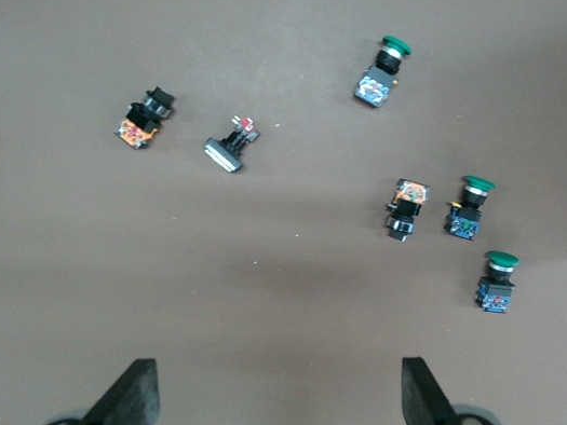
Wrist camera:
pixel x=418, y=210 distance from viewpoint - 20.8 in
pixel x=161, y=265 observed depth - 22.7 in
more remote of pixel x=391, y=422 and pixel x=119, y=71 - pixel x=391, y=422
pixel x=498, y=392 depth - 23.4 in
camera-to-pixel x=68, y=179 distance - 22.0 in
distance camera to pixel x=530, y=113 - 20.5 in
